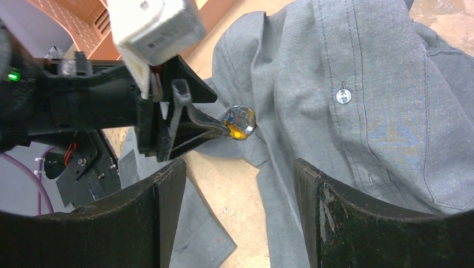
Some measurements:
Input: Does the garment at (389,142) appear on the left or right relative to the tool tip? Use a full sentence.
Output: The garment at (389,142) is positioned to the gripper's right.
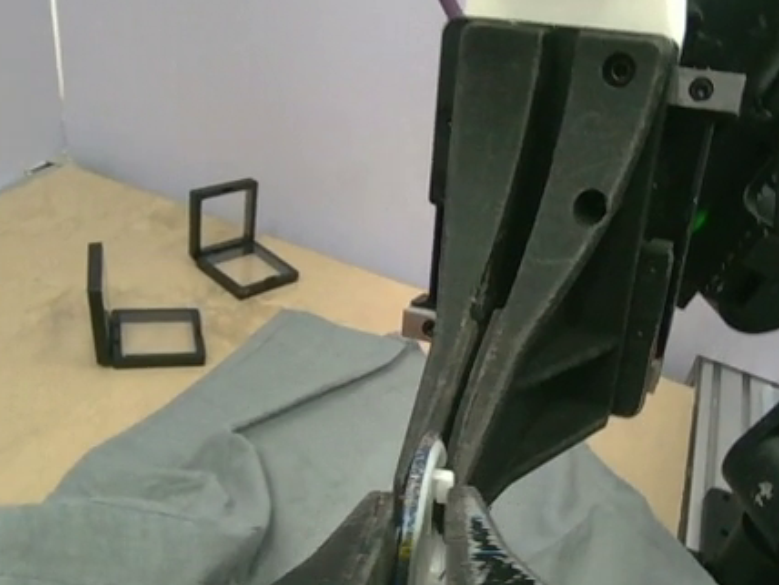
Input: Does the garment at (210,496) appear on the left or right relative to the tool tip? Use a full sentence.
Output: The garment at (210,496) is positioned to the gripper's left.
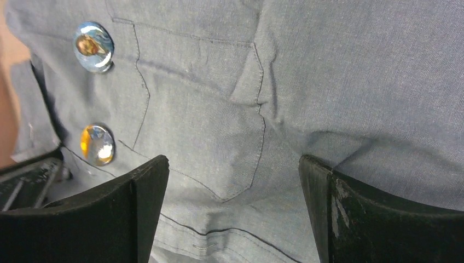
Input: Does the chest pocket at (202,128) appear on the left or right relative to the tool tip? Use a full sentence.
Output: The chest pocket at (202,128) is positioned to the gripper's left.
